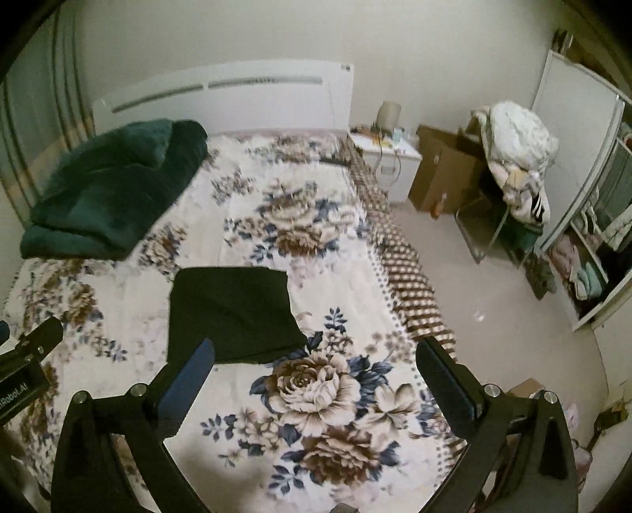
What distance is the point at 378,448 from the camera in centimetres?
35.2

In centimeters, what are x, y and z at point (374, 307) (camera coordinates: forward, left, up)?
(56.6, -14.4, -9.7)

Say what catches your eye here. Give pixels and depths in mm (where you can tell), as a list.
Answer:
- nightstand (388, 153): 1325 mm
- wardrobe (592, 237)

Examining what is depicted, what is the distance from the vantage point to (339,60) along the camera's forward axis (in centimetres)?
109.2

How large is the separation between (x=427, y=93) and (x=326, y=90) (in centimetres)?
79.2

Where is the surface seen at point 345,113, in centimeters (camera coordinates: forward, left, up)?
(135.3, -20.5, 100.7)

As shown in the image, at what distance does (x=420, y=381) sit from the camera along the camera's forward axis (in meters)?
0.449

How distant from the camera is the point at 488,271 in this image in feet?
4.514

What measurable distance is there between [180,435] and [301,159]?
1.134 metres

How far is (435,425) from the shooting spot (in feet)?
1.250

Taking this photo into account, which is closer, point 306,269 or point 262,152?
point 306,269

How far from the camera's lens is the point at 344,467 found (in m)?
0.327

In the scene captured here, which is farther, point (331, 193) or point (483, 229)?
point (483, 229)

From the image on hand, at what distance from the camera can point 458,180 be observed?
1470 millimetres

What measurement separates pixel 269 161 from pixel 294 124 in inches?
19.73

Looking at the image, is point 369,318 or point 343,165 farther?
point 343,165

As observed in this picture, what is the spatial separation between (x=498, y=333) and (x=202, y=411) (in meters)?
1.454

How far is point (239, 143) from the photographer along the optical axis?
1199 millimetres
